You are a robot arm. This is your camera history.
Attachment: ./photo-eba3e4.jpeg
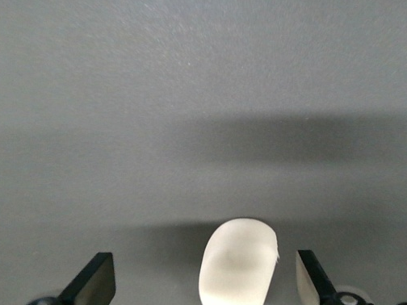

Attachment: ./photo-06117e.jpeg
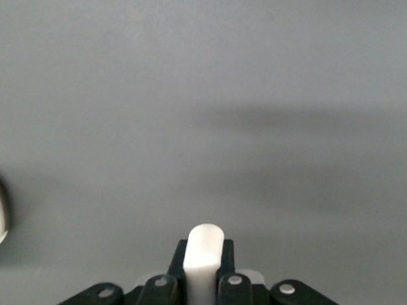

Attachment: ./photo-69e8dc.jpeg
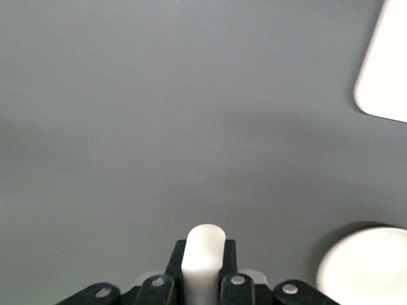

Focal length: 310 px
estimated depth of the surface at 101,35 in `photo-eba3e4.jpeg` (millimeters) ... 192
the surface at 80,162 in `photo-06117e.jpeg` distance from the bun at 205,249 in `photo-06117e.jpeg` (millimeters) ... 343
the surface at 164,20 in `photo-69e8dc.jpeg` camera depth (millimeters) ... 429
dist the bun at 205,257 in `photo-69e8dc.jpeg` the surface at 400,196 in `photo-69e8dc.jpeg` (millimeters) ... 475
